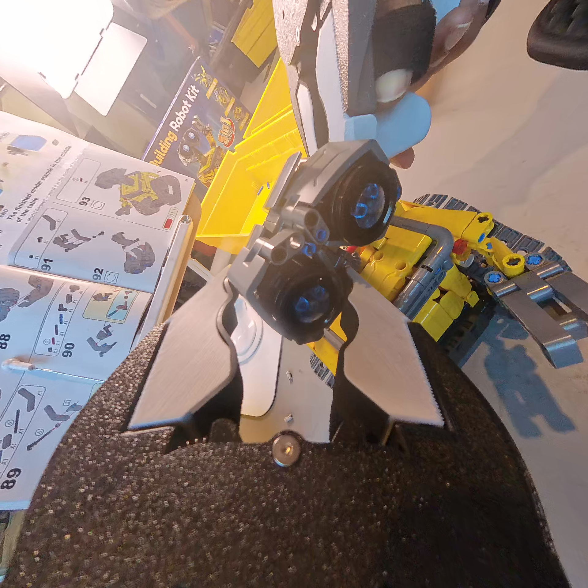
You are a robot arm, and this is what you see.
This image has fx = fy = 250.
Prompt: How much extra distance from the camera does pixel <29, 393> have compared with pixel <465, 230>? Roughly is fine. Tell me briefly.
Response: Pixel <29, 393> sits 8 cm further back.

Prompt: Tell me the distance between the camera and pixel <236, 9>. Roughly is fine. Tell me briefly.
Response: That's 70 cm.

Prompt: From where this photo was taken, how far away is pixel <187, 35>? Roughly is fine. Tell me briefly.
Response: Depth: 52 cm.

Prompt: Tell me if pixel <23, 281> is nearer to the camera than 11 cm. Answer yes or no.
Response: no

Prompt: Find the depth of pixel <73, 74>. Roughly is fine. Tell me briefly.
Response: Maybe 48 cm.

Prompt: I'm wondering how far pixel <465, 230> is from pixel <187, 35>. Roughly is fine. Tell me briefly.
Response: It comes to 72 cm.

Prompt: What's the spatial distance between pixel <73, 74> and pixel <29, 393>? Roughly is fine. Tell me briefly.
Response: ~62 cm

Prompt: How far does the camera sit from pixel <58, 149>? Roughly is fine. Tell me briefly.
Response: Pixel <58, 149> sits about 29 cm away.

